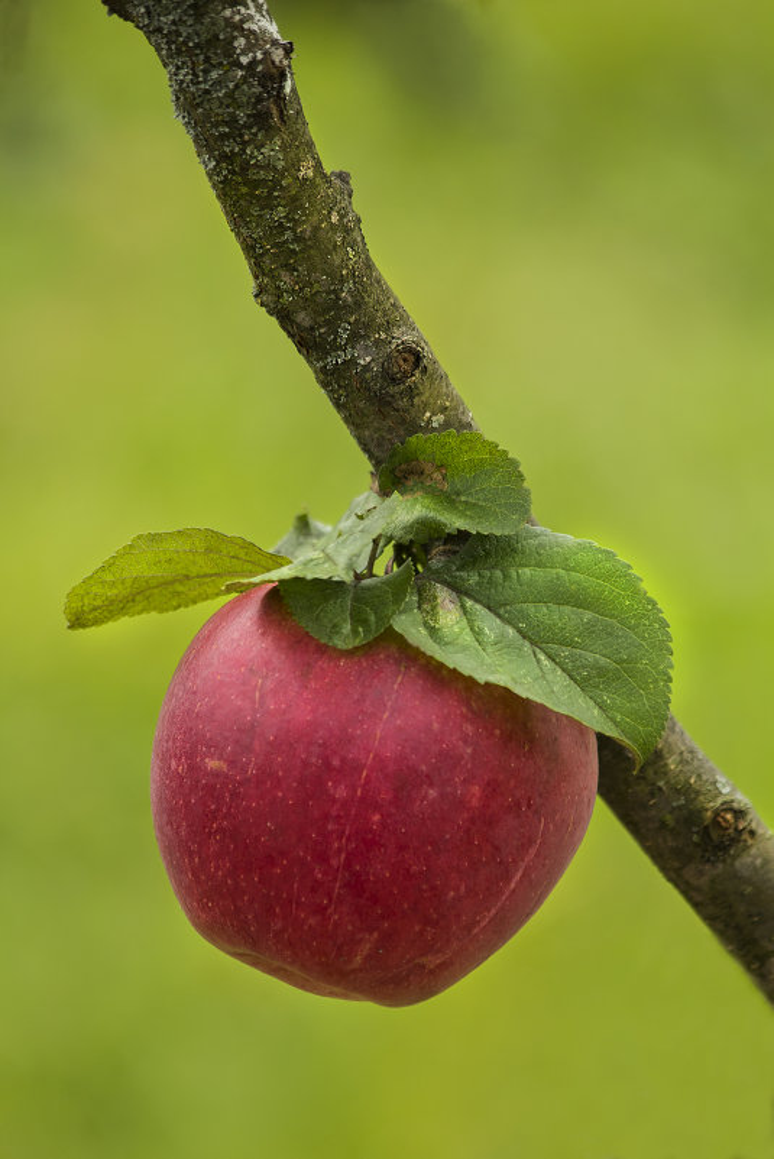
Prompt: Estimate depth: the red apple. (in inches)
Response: Approx. 12.8 inches

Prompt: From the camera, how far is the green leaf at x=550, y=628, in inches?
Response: Approx. 13.2 inches

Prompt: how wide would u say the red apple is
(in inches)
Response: Approx. 2.9 inches

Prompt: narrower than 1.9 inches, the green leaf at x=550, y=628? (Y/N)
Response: Y

